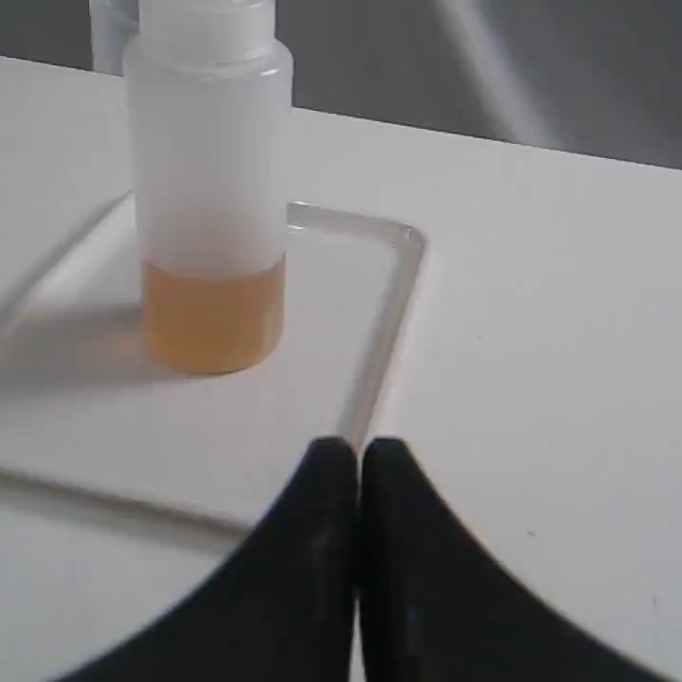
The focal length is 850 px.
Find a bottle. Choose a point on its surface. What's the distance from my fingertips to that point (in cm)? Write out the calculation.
Where the fingertips would meet: pixel (365, 505), depth ≈ 12.1 cm
Bottle: pixel (208, 67), depth ≈ 32.9 cm
Forward = object depth − fingertip depth = 32.9 − 12.1 = 20.8 cm
Right of the fingertips ≈ -5.7 cm
Down from the fingertips ≈ -12.4 cm
Straight-line distance = √(forward² + right² + down²) = √(20.8² + (-5.7)² + (-12.4)²) = 24.9 cm
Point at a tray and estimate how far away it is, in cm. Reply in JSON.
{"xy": [57, 410], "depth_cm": 37.7}
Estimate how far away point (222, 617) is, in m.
0.071
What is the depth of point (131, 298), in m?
0.451
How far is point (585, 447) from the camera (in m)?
0.397
